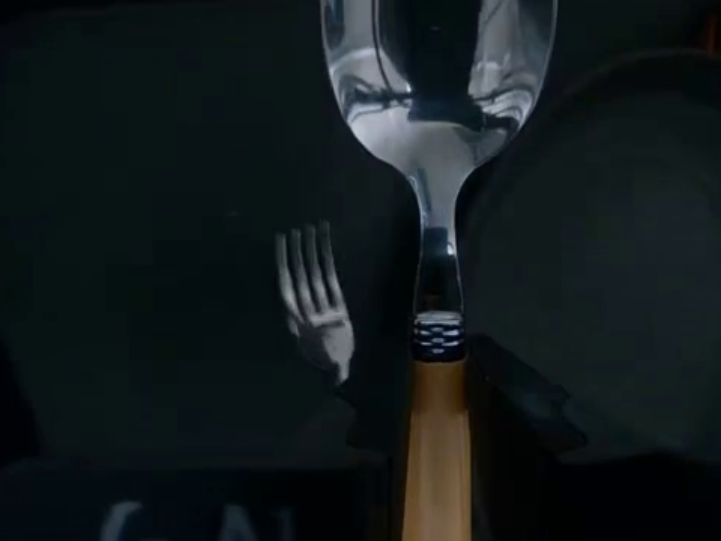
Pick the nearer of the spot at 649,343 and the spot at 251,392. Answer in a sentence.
Looking at the spot at 649,343 and the spot at 251,392, the camera sits closer to the spot at 251,392.
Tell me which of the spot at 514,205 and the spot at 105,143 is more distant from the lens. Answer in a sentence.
Comparing the spot at 514,205 with the spot at 105,143, the object at greater depth is the spot at 514,205.
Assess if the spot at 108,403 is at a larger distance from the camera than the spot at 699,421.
Nope
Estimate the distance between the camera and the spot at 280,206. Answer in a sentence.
The camera sees the spot at 280,206 at a depth of 179 millimeters.
